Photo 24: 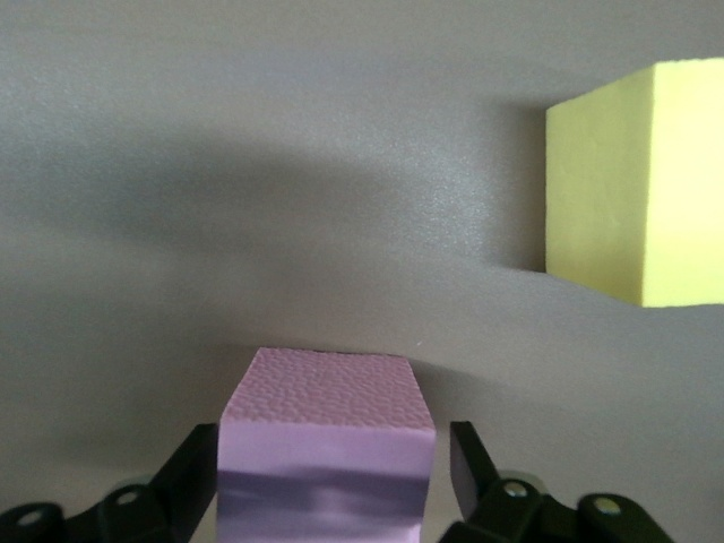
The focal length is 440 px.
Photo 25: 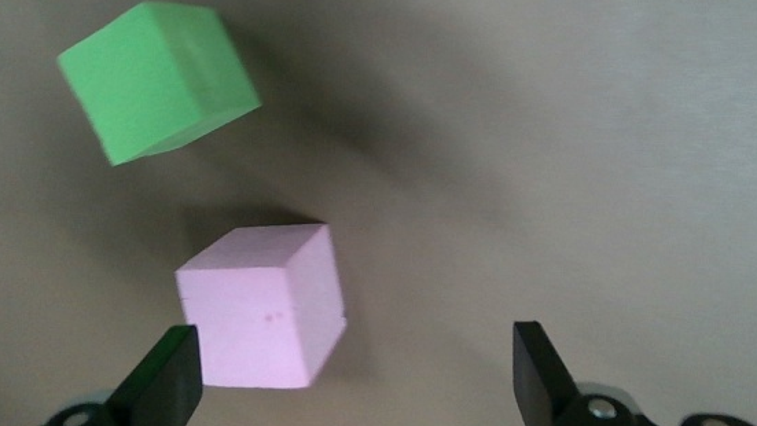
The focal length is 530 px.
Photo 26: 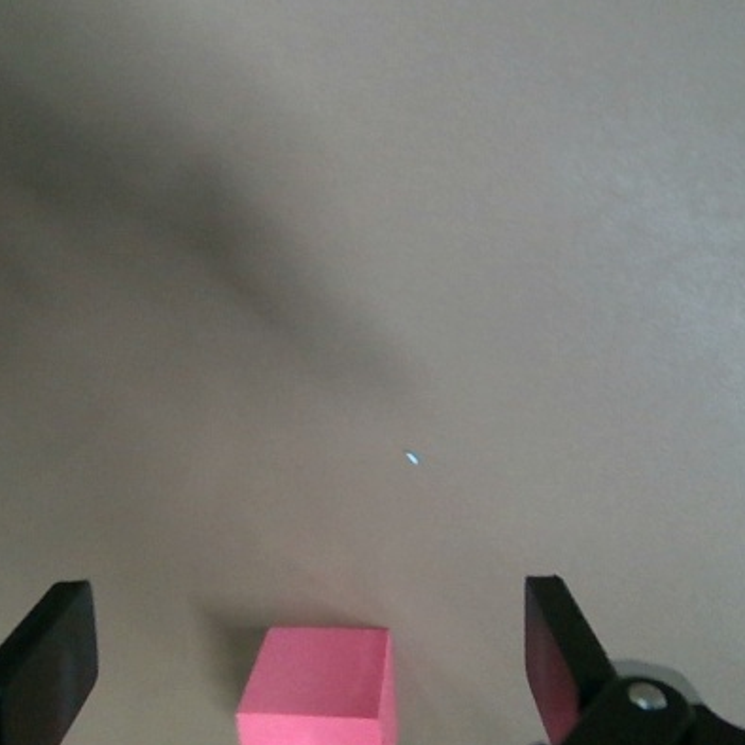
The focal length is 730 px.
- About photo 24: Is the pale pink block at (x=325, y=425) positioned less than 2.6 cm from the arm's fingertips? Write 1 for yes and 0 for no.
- 0
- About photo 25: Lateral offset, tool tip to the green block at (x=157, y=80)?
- I need to move sideways to line up with the green block at (x=157, y=80), and the move is 8.9 cm to the left.
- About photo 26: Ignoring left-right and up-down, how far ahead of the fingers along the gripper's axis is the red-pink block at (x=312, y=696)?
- Along where the gripper points, the separation between its tips and the red-pink block at (x=312, y=696) is 12.2 cm.
